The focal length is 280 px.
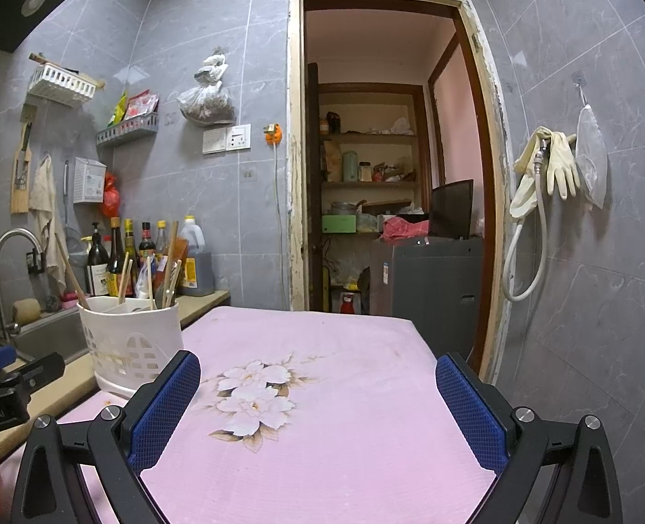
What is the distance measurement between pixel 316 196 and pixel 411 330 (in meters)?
1.305

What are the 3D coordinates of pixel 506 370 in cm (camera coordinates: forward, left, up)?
(85.1, -70.1, -40.1)

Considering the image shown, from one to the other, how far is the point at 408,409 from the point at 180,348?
0.912 ft

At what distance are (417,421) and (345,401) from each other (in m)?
0.094

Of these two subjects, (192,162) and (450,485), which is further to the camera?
(192,162)

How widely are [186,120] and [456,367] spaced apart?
42.08 inches

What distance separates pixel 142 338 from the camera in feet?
0.869

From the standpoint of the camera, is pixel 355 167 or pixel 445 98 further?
pixel 355 167

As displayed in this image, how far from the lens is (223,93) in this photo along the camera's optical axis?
0.761 meters

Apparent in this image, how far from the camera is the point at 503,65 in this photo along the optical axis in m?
0.714

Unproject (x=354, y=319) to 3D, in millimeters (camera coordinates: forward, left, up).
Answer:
(605, -69, -125)

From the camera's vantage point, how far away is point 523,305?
2.657 ft

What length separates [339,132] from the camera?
2.043 metres

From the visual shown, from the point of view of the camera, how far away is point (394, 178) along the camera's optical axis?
2.067 meters

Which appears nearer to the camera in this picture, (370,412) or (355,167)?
(370,412)

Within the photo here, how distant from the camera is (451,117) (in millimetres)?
1513

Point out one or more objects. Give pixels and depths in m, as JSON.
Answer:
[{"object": "caddy", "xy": [131, 341], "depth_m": 0.264}, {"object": "open doorway", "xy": [387, 193], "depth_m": 2.099}]

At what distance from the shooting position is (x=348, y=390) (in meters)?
0.340
